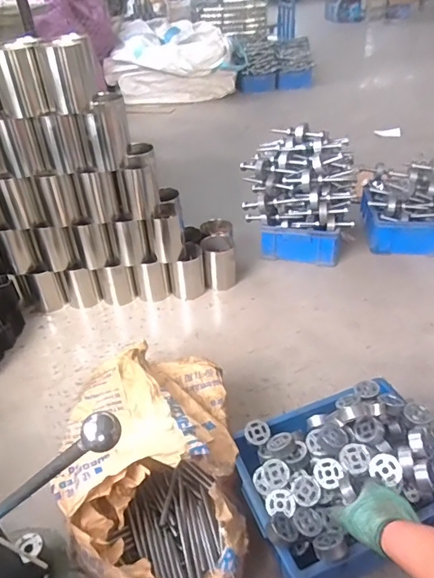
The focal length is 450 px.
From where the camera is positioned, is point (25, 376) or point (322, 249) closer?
point (25, 376)

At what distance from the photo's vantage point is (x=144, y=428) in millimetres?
860

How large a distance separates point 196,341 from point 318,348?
359 millimetres

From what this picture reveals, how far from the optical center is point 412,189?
1.639 metres

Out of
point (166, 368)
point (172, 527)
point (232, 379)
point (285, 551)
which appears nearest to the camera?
point (285, 551)

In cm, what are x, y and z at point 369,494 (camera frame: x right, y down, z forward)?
(23.1, 31.3, 67.8)

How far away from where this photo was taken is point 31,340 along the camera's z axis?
139.2 centimetres

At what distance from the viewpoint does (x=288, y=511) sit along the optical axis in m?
0.791

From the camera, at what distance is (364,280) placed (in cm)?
158.5

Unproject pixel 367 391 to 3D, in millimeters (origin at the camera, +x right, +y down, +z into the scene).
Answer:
(309, 210, 917)

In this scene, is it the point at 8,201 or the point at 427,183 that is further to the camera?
the point at 427,183

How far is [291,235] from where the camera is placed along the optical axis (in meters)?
1.619

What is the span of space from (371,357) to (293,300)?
1.086ft

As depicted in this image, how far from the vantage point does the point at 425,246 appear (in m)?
1.634

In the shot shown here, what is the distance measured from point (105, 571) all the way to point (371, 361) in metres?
0.841

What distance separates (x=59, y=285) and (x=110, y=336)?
0.261 metres

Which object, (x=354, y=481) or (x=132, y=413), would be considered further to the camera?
(x=132, y=413)

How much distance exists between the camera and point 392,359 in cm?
129.2

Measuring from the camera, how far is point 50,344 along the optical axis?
54.28 inches

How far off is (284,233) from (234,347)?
52.4cm

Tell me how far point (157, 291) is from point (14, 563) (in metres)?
0.914

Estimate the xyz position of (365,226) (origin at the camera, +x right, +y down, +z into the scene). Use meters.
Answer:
(0.602, -0.253, 1.808)

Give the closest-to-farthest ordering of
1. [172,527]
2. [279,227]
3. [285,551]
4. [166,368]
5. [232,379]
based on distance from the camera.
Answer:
[285,551]
[172,527]
[166,368]
[232,379]
[279,227]
